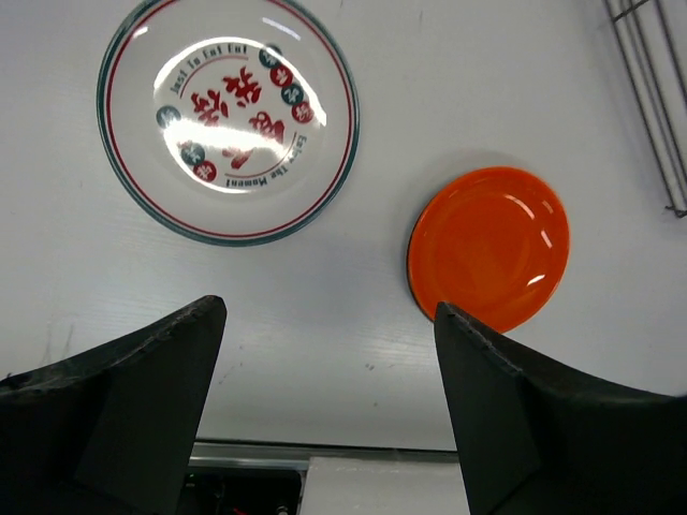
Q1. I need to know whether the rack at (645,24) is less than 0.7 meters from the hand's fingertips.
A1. Yes

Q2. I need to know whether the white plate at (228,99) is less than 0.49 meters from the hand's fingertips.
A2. Yes

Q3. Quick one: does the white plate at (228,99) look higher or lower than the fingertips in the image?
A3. Higher

